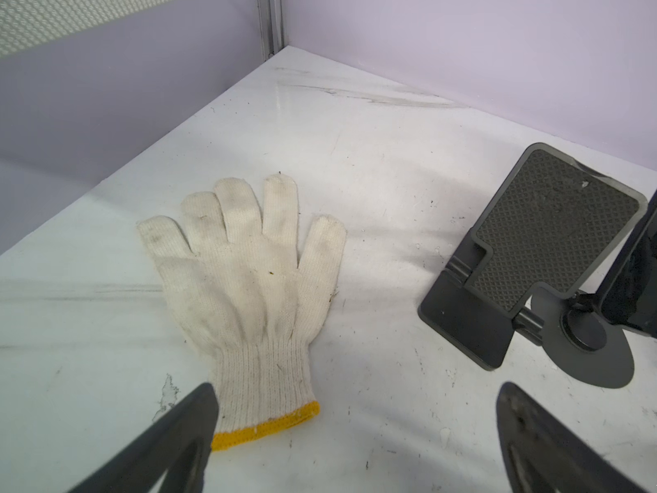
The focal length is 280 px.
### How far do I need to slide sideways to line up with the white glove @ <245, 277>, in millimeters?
That's 89 millimeters to the left.

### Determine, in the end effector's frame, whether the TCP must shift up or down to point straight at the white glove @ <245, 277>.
It's down in the gripper's frame.

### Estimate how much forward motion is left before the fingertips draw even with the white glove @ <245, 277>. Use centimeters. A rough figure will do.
Approx. 12 centimeters.

